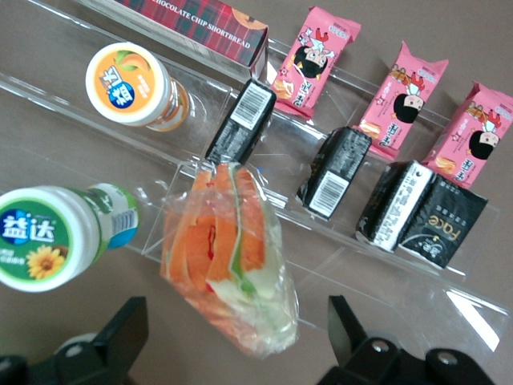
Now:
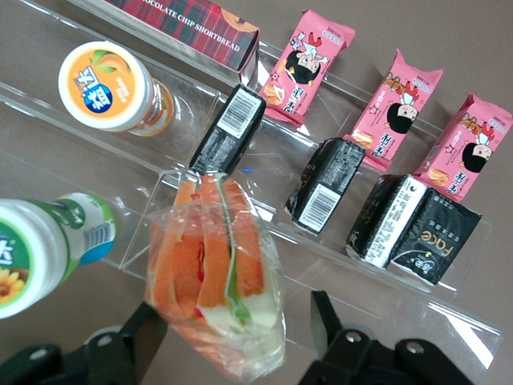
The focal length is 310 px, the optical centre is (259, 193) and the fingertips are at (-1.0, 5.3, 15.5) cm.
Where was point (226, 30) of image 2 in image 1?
[237, 28]
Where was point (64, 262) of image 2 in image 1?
[97, 243]
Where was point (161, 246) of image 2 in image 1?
[177, 229]
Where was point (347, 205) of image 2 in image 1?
[356, 194]
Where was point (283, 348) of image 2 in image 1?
[294, 326]
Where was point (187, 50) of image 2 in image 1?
[200, 49]
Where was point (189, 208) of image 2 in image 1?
[204, 195]
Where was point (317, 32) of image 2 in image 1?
[323, 27]
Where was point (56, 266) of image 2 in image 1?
[90, 246]
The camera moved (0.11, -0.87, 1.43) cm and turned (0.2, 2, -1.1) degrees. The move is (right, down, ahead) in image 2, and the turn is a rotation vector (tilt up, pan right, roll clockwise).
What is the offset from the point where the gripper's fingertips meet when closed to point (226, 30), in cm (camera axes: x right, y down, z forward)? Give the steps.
In image 1: (237, 28)
Lens distortion: small
Corrected for the turn = (237, 28) rotated by (-0.2, -2, 1.1) degrees = (229, 28)
Parallax in x = 229 - 226 = 3 px, too small to triangulate
Depth ≈ 25.2 cm
Right of the camera ≈ -2.8 cm
Down from the camera ≈ -13.4 cm
Offset = (right, down, depth) - fingertips = (-2.8, -13.4, 25.2) - (-1.0, 5.3, 15.5) = (-1.8, -18.7, 9.7) cm
Would closing now pinch that exact spot? no
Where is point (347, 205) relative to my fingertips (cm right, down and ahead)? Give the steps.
In image 1: (356, 194)
Lens distortion: small
Corrected for the turn = (356, 194) rotated by (-0.2, -2, 1.1) degrees = (344, 197)
Parallax in y = 197 - 205 = -8 px, too small to triangulate
Depth ≈ 35.8 cm
Right of the camera = (x - centre x) · depth / focal length = (347 - 259) · 35.8 / 310 = 10.2 cm
Down from the camera = (y - centre y) · depth / focal length = (205 - 193) · 35.8 / 310 = 1.4 cm
Offset = (right, down, depth) - fingertips = (10.2, 1.4, 35.8) - (-1.0, 5.3, 15.5) = (11.2, -3.9, 20.3) cm
Would closing now pinch that exact spot? no
